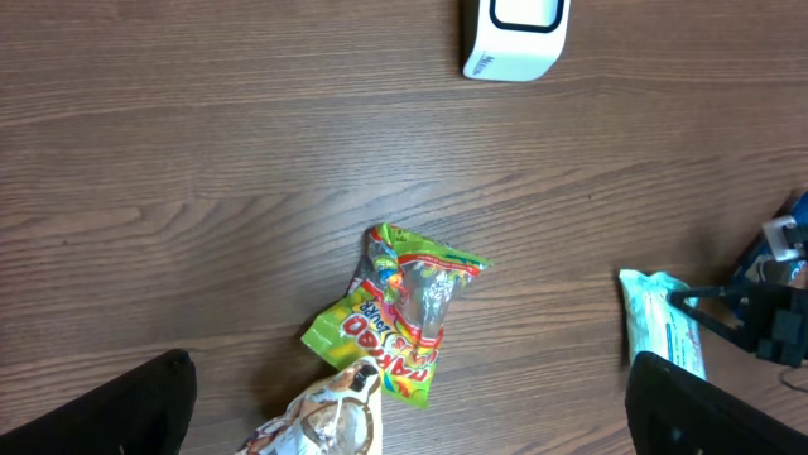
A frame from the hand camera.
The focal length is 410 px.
- end effector to the colorful candy bag at (383,322) axial: 22.2cm
- L/R offset to the colorful candy bag at (383,322): left 2.1cm
